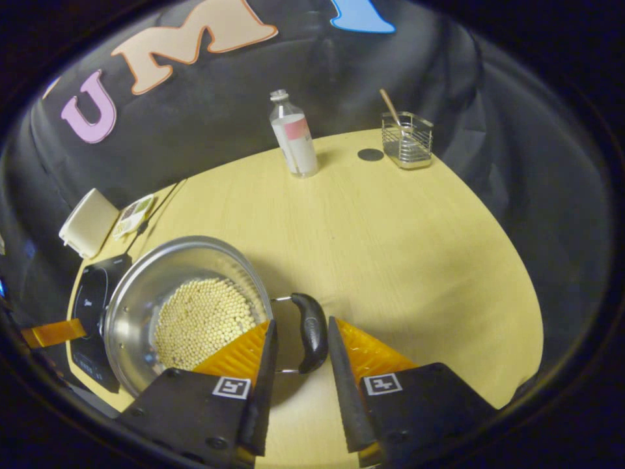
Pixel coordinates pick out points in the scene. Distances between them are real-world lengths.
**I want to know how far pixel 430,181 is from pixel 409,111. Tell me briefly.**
As the crow flies, pixel 430,181 to pixel 409,111 is 28.4 cm.

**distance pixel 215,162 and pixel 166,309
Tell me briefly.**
Pixel 215,162 and pixel 166,309 are 46.5 cm apart.

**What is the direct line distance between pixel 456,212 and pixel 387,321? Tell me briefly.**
Pixel 456,212 and pixel 387,321 sit about 21.8 cm from each other.

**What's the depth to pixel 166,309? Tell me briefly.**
The distance from the camera to pixel 166,309 is 24.2 cm.

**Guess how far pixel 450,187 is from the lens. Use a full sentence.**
Relative to the camera, pixel 450,187 sits at a depth of 31.1 cm.

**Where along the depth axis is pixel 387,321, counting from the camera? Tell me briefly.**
The range from the camera to pixel 387,321 is 20.5 cm.

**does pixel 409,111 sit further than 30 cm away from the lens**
Yes.

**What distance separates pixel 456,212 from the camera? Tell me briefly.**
The distance between the lens and pixel 456,212 is 27.5 cm.

